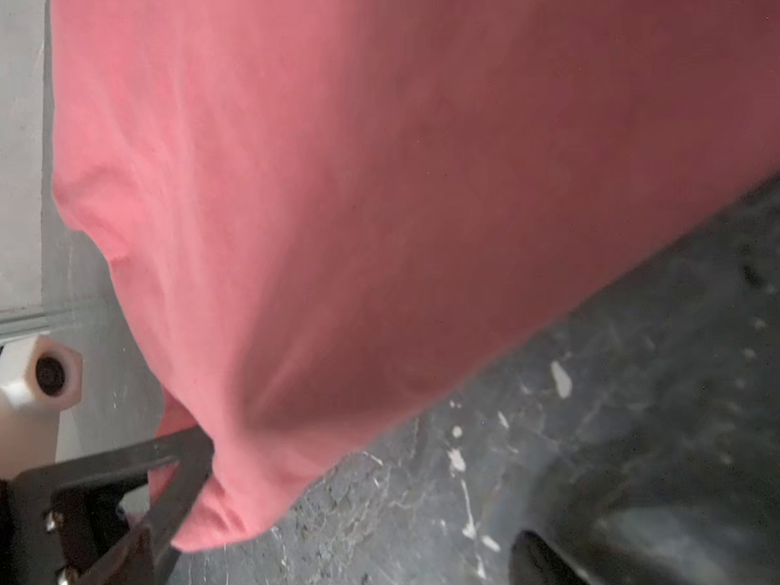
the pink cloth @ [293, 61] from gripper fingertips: 10 cm
